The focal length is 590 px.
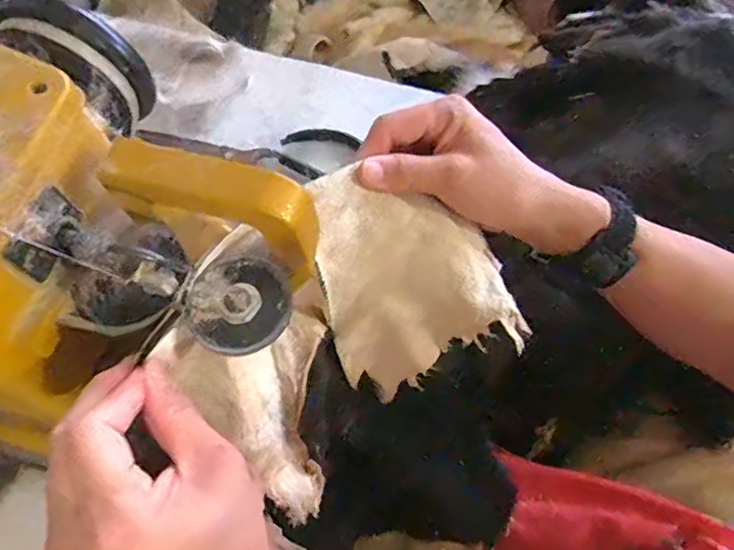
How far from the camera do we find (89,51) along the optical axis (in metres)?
0.33

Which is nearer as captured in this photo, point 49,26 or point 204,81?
point 49,26

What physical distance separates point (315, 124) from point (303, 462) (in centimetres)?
31.8

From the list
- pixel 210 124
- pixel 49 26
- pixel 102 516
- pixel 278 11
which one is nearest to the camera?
pixel 102 516

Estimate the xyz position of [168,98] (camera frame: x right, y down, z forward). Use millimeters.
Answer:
(-181, -162, 539)

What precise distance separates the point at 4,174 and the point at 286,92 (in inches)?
13.69

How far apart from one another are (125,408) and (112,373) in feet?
0.09

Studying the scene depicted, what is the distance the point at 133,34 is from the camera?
1.998 feet

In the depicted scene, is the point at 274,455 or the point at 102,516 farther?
the point at 274,455

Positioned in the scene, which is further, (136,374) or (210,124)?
(210,124)

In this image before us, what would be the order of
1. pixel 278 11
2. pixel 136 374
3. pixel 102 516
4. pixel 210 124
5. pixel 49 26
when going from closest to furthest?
pixel 102 516 → pixel 136 374 → pixel 49 26 → pixel 210 124 → pixel 278 11

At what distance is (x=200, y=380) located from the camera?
307 millimetres

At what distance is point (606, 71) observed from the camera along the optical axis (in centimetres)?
62.2

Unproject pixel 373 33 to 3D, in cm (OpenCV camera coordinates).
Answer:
(1.6, -59.6, 143.5)

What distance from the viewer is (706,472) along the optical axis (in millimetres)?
571

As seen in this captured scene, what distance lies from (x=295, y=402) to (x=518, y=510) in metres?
0.27

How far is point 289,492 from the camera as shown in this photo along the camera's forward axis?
0.32m

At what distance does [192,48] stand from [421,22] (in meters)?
1.01

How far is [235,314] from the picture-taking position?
0.29 meters

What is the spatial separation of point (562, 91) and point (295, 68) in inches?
12.25

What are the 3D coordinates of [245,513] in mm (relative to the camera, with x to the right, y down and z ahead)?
(-55, 109, 272)

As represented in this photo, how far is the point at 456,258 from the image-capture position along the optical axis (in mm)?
355

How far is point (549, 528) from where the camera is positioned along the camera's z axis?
49.2cm
